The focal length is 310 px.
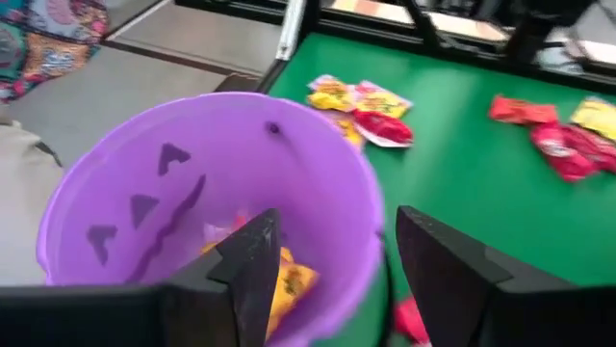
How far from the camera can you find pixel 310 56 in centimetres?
51.6

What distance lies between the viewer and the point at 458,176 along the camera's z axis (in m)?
0.363

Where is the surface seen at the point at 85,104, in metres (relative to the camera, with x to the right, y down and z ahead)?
(-1.209, -0.368, 1.691)

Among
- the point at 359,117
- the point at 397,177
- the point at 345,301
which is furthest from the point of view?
the point at 359,117

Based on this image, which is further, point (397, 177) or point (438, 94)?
point (438, 94)

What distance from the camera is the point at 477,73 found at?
0.508m

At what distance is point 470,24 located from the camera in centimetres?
58.8

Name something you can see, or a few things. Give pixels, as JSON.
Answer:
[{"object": "yellow packet", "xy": [284, 283]}]

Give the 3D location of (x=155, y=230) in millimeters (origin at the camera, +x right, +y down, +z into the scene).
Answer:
(-122, 47, 252)

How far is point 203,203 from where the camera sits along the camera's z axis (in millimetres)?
281

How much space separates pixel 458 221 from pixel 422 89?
0.756 feet

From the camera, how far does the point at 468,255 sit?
7.1cm

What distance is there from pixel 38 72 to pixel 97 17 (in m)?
0.539

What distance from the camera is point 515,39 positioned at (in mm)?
490

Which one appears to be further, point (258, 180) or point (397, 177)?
point (397, 177)

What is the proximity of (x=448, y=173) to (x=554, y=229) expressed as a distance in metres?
0.118

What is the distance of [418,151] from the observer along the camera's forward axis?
0.385 meters

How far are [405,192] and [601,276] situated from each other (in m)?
0.191
